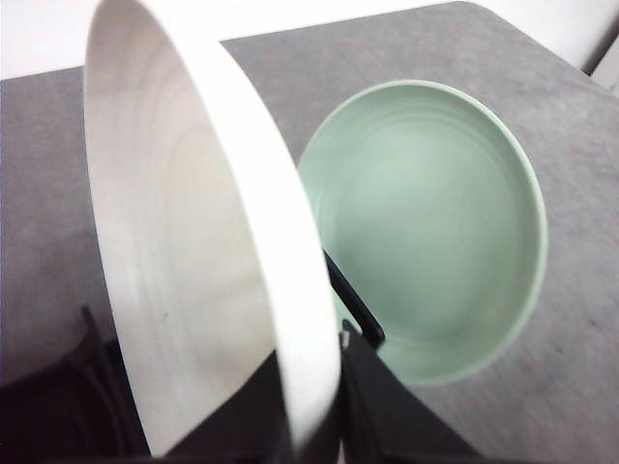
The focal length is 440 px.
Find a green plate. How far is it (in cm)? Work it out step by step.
Position in the image: (435, 222)
Edge pixels: (367, 89), (501, 350)
Apparent span = sqrt((501 - 367)**2 + (350 - 89)**2) = 293 px
Actual span ~ 18.4 cm
Depth = focal length * actual span / apparent span = 440 * 18.4 / 293 = 27.6 cm
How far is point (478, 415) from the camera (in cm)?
33.8
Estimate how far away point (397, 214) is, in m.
0.322
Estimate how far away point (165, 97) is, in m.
0.164
